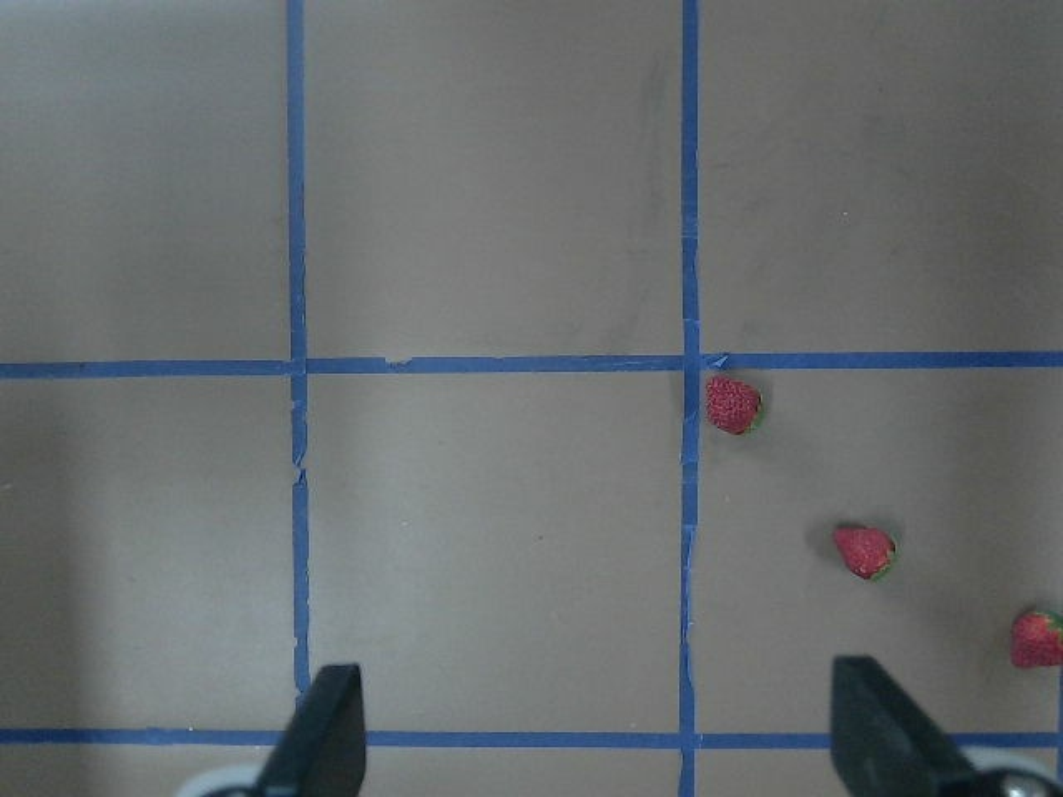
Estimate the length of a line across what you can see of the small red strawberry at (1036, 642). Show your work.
Actual size ~ 3.4 cm
Endpoints: (1036, 611), (1036, 666)
Size in pixels = 666 - 611 = 55 px
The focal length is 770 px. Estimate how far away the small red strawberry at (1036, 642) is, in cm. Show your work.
Depth = focal length * actual size / size in pixels = 770 * 3.4 / 55 = 47.6 cm
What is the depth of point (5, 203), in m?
0.482
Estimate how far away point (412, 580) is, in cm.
48.7
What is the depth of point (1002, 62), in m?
0.464
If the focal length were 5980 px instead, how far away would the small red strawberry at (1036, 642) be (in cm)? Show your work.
Depth = focal length * actual size / size in pixels = 5980 * 3.4 / 55 = 369.7 cm
